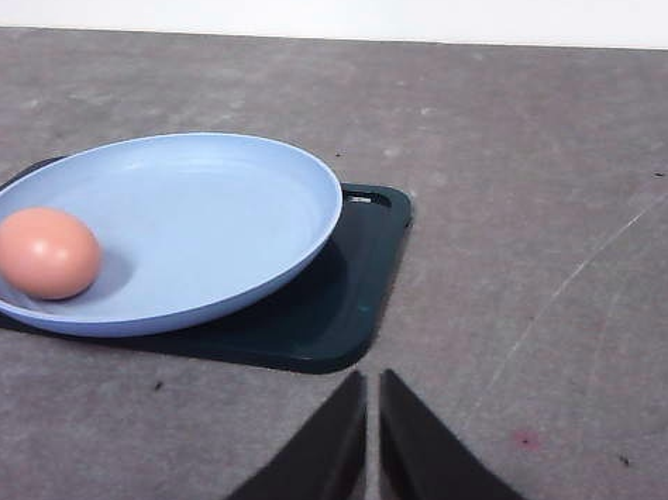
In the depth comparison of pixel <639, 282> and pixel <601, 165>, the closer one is pixel <639, 282>.
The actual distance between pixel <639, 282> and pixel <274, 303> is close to 0.193m.
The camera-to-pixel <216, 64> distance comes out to 0.657m.
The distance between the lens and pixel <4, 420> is 0.278m.
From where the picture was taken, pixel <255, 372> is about 0.294m away.
